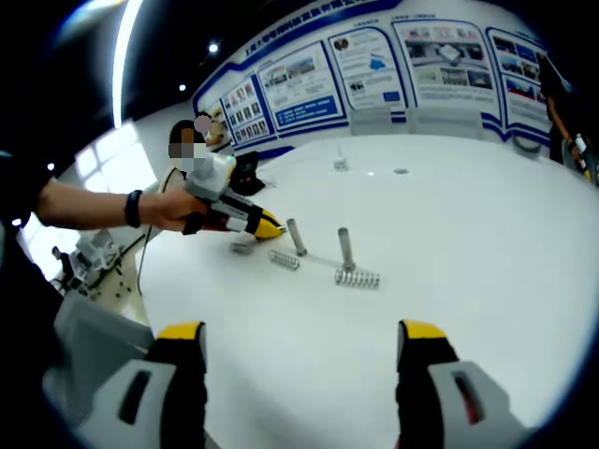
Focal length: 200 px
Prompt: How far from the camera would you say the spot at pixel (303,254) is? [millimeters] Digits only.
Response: 285

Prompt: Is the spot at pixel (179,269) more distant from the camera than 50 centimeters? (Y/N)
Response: N

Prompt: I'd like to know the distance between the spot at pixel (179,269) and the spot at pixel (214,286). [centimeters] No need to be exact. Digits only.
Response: 14

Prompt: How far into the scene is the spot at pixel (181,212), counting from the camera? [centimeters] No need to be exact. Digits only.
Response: 26

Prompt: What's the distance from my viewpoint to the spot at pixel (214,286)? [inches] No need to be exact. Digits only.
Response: 11

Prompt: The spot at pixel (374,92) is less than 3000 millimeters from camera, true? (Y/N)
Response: Y

